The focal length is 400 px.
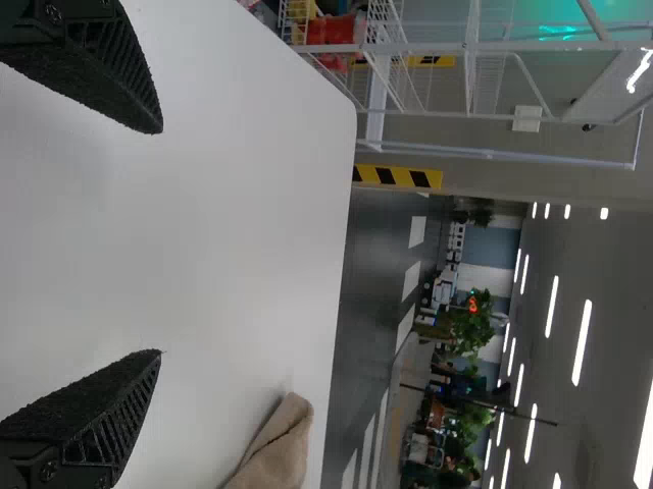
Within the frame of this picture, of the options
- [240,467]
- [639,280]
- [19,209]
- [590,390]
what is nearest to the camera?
[19,209]

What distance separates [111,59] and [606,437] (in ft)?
18.72

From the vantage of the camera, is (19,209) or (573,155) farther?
(573,155)

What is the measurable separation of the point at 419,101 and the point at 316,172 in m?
1.83

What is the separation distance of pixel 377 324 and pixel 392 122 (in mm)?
3417

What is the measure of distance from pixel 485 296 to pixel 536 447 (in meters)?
3.74

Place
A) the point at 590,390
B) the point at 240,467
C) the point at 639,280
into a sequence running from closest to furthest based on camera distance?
1. the point at 240,467
2. the point at 639,280
3. the point at 590,390

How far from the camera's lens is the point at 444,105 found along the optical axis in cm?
207.8

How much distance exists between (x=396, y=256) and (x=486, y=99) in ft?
12.79

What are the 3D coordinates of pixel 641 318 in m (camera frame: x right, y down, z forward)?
(3.186, 0.787, 4.004)

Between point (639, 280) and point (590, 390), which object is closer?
point (639, 280)

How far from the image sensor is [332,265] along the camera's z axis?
59.3 cm

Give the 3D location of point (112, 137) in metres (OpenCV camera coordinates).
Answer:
(-0.116, -0.057, 0.217)

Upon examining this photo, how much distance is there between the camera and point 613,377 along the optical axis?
4.43 meters

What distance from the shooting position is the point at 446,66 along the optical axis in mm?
2055

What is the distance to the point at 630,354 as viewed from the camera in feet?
13.56

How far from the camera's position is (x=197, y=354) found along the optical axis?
1.029 feet

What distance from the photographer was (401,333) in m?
7.23

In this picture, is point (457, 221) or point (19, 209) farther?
point (457, 221)

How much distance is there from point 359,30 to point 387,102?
3.392 feet

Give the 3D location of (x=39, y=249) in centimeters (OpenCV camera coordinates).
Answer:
(-13.6, 0.4, 18.8)

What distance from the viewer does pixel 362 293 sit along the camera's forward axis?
4260 millimetres

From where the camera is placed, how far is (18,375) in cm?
18.7
